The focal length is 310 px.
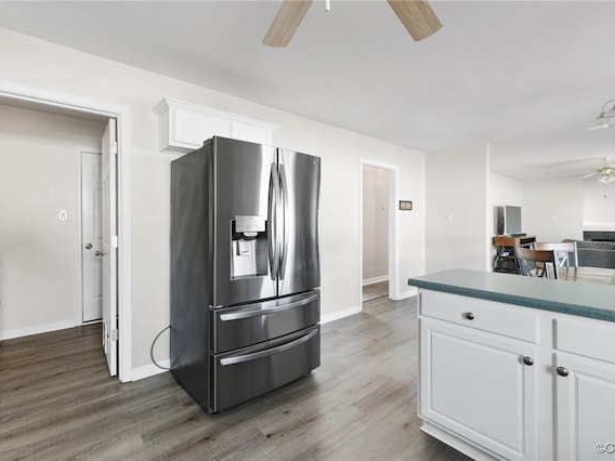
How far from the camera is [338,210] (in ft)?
12.9

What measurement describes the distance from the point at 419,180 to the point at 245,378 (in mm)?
4383

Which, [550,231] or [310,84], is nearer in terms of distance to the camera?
[310,84]

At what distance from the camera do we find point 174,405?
2124mm

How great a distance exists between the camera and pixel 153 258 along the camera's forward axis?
2.56 metres

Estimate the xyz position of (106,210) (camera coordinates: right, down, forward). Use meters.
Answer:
(-1.81, -0.18, 2.82)

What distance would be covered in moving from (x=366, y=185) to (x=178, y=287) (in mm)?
4751

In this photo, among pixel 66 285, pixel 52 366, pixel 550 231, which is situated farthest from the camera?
pixel 550 231

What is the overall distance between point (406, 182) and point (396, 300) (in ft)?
6.29

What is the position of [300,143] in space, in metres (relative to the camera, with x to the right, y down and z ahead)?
(-0.07, -1.01, 3.54)

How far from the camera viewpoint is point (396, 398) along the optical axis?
7.01 feet

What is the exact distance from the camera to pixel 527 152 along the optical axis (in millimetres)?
5283

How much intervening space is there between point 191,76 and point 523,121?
12.4 feet

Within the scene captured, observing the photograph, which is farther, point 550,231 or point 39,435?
point 550,231

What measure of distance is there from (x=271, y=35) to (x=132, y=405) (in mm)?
2445

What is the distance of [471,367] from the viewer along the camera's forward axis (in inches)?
57.8

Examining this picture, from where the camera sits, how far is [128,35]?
2047 mm

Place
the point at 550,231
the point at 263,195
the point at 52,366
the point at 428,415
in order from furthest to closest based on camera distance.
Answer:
the point at 550,231, the point at 52,366, the point at 263,195, the point at 428,415

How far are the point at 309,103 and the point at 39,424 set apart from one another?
323 cm

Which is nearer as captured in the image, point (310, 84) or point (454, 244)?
point (310, 84)

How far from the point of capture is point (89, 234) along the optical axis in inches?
151

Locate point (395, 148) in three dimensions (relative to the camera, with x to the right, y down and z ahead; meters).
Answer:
(1.40, -1.29, 4.78)

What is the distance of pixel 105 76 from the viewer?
235cm
